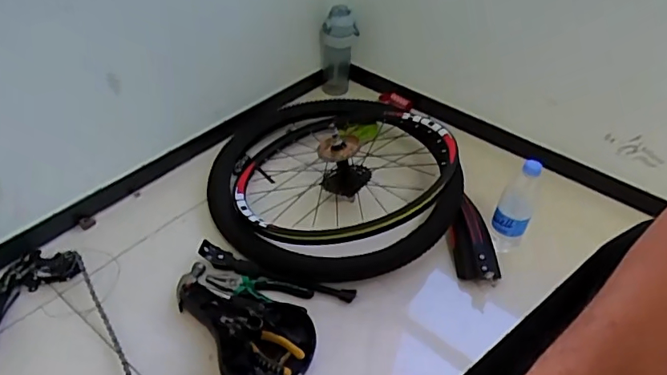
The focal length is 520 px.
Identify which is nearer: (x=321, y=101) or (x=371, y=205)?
(x=371, y=205)

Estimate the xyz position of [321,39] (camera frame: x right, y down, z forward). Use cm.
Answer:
(-2.7, -34.7, 121.2)

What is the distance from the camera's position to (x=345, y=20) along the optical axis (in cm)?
123.3

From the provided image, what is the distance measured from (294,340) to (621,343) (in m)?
0.602

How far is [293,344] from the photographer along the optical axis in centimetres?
79.2

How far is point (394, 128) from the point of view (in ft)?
3.775

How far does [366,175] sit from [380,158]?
56 mm

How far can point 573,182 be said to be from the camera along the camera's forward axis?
1105mm

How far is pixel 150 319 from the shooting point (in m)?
0.835

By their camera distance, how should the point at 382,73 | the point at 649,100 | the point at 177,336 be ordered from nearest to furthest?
1. the point at 177,336
2. the point at 649,100
3. the point at 382,73

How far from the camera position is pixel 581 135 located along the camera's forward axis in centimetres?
113.2

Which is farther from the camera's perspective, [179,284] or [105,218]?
[105,218]

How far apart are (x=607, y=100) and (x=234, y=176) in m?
0.819

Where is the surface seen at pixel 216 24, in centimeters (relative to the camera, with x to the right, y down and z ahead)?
(-23.9, -33.2, 105.0)

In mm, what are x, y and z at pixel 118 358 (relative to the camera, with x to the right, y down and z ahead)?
(-331, 263, 793)

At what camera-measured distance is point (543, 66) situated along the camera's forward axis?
3.230 feet

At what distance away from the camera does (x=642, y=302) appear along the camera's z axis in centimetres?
28.7

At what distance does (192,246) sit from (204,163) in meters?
0.226

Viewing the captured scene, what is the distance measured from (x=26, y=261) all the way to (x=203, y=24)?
558 millimetres

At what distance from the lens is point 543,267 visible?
3.575 ft

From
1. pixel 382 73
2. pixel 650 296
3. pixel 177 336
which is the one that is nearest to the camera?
pixel 650 296

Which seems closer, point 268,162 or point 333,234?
point 333,234

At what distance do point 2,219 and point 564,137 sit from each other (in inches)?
43.24
